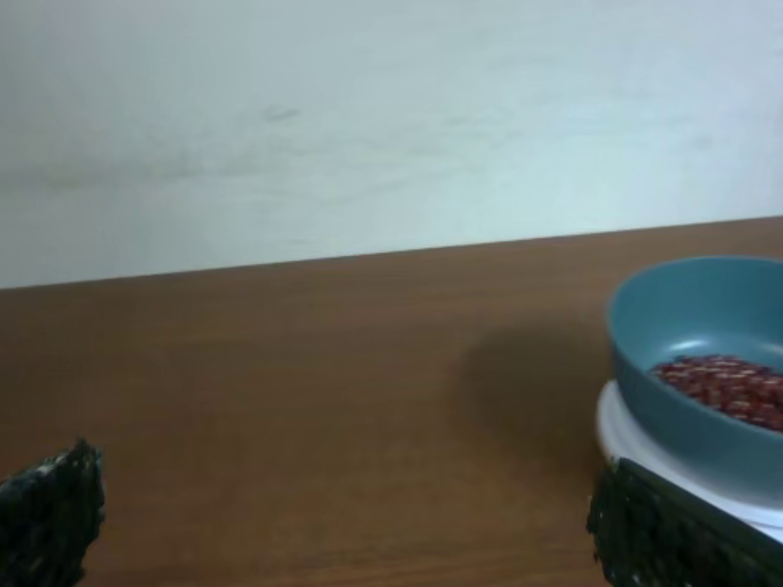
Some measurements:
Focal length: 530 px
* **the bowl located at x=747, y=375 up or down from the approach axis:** Down.
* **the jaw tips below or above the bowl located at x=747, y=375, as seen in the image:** Below.
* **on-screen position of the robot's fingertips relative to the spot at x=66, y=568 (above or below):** Above.
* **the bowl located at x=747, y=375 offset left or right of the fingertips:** 9.9 in right.
